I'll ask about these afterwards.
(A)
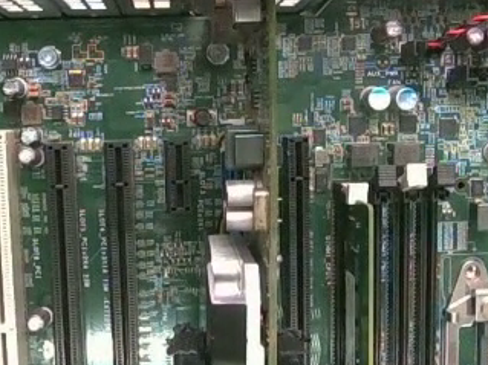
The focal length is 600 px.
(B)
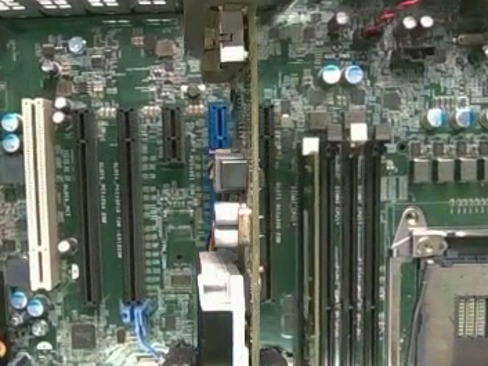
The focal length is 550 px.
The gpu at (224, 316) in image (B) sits 12.9cm from the camera.
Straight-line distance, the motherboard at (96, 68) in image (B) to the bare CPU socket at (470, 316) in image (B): 20.9cm.
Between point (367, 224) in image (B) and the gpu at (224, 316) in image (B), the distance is 14.0cm.
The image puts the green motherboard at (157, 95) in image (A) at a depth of 21.0cm.
